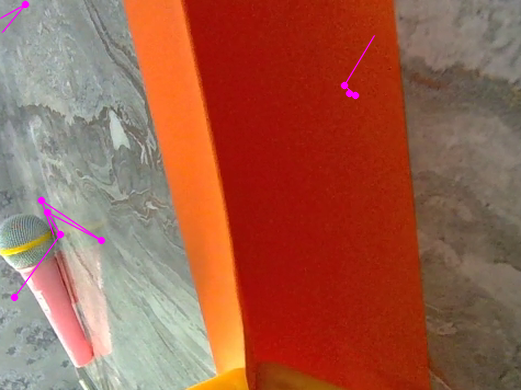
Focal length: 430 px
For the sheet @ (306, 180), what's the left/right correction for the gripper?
Right 0.009m.
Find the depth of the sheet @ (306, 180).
0.078m.
